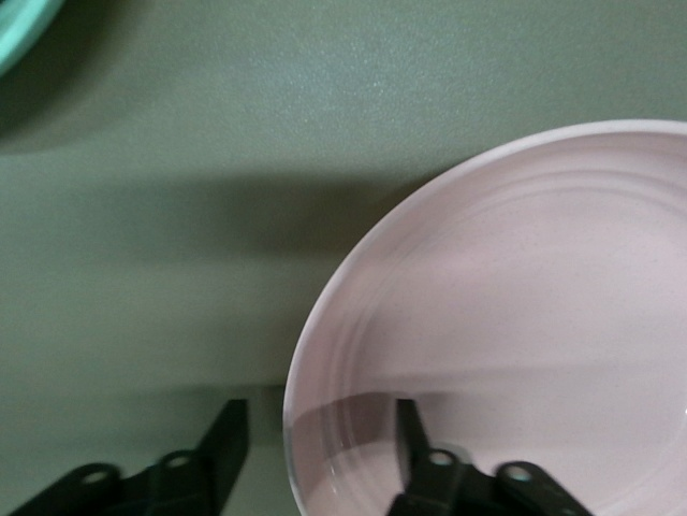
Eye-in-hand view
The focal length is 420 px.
To end up at the pink plate located at (513, 300), does the light blue plate located at (25, 18) have to move farther from the camera or closer to it?
farther

Direction check: does moving the pink plate located at (513, 300) to the light blue plate located at (25, 18) mean going left or right in the image?
left

Which vertical direction in the frame gets the pink plate located at (513, 300) over to the light blue plate located at (25, 18)?
up

